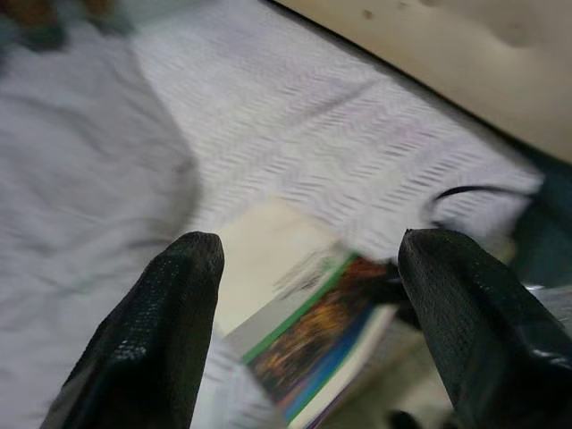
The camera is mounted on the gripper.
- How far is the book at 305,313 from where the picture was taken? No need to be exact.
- Estimated at 464 millimeters.
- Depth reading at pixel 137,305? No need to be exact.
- About 64 millimeters from the camera.
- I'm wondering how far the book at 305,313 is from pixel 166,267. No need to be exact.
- It's about 410 millimeters.
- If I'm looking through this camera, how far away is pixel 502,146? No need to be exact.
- 607 millimeters from the camera.
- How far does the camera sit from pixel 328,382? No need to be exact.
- The camera is 413 millimeters from pixel 328,382.
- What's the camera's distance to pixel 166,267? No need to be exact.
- Close to 74 millimeters.
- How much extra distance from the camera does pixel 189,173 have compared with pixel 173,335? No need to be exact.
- 537 millimeters, approximately.
